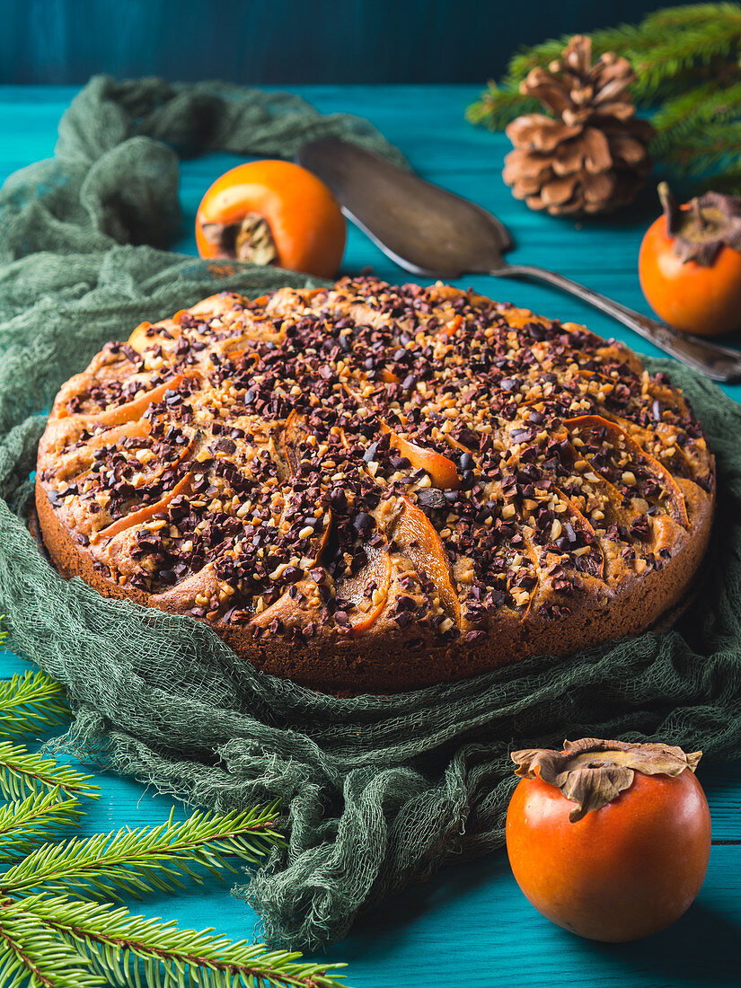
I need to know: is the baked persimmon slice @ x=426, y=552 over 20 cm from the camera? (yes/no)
yes

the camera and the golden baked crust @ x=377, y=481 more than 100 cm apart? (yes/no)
no

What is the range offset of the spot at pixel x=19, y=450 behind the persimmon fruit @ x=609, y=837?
17.1 cm

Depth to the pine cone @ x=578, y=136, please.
89.9 cm

